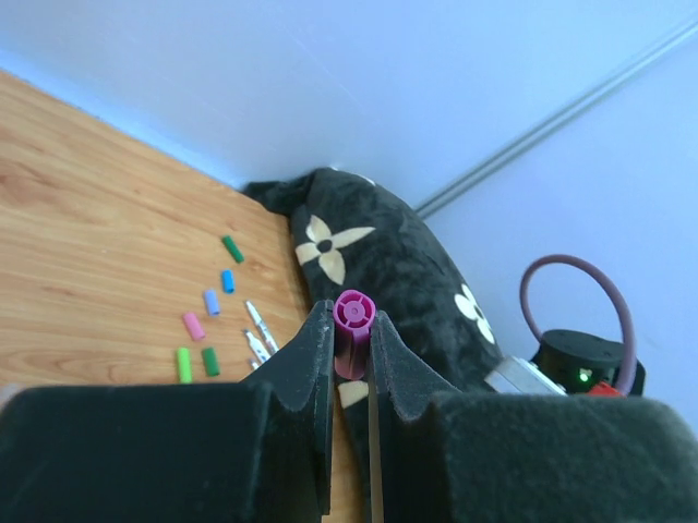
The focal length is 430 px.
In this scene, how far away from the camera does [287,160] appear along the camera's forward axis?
28.71 inches

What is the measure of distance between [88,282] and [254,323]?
0.677 feet

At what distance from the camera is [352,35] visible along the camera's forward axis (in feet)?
1.90

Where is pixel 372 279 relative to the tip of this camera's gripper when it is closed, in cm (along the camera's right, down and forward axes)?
(2.5, 0.2, 48.2)

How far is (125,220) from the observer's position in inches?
18.48

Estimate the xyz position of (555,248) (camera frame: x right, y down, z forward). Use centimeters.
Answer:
(38.4, -3.2, 81.5)

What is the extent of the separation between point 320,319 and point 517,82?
783mm

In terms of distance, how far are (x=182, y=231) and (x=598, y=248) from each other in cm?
70.3

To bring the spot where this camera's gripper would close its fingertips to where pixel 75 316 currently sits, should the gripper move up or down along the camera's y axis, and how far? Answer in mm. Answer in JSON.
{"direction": "down", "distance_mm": 25}

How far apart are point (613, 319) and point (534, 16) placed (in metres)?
0.52

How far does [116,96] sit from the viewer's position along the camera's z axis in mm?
533

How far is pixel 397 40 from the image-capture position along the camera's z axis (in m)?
0.61

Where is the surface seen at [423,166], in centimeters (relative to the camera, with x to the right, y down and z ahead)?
(13.9, -20.3, 87.0)

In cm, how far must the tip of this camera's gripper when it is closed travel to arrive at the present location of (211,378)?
34.7

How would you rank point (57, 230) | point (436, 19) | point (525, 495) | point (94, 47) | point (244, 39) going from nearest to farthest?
point (525, 495), point (57, 230), point (94, 47), point (244, 39), point (436, 19)

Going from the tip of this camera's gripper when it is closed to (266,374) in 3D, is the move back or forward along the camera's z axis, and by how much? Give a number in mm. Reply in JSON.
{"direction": "back", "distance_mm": 62}

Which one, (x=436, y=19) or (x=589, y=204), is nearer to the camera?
(x=436, y=19)

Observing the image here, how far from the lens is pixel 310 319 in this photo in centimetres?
12.8

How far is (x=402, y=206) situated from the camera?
0.76 metres

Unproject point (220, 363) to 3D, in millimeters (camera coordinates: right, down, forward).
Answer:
(-148, 108, 467)

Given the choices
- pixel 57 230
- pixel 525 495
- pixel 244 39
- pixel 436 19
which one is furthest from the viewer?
pixel 436 19

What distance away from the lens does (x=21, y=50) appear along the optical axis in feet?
1.50

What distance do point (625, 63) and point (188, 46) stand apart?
0.79 m

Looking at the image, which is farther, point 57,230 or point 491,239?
point 491,239

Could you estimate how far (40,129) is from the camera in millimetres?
443

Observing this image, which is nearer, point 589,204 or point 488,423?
point 488,423

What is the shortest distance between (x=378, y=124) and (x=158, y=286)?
46.1 cm
